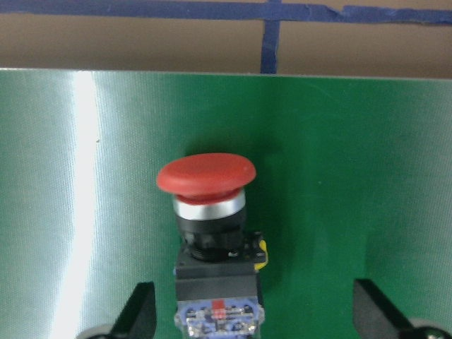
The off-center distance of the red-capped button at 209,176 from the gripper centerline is 19 mm left.
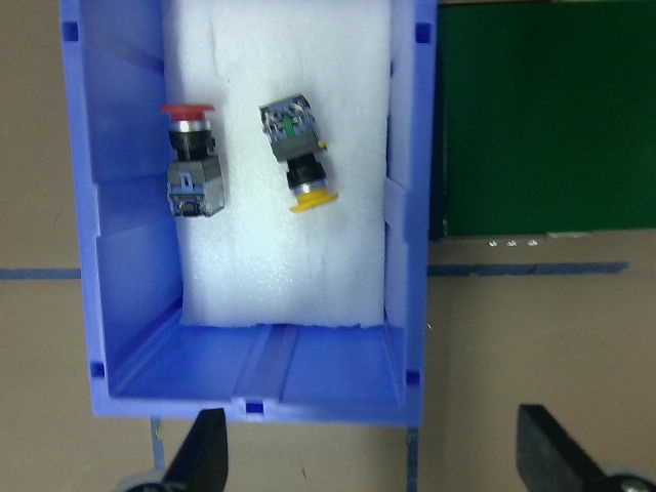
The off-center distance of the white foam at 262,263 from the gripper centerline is 63 mm left.
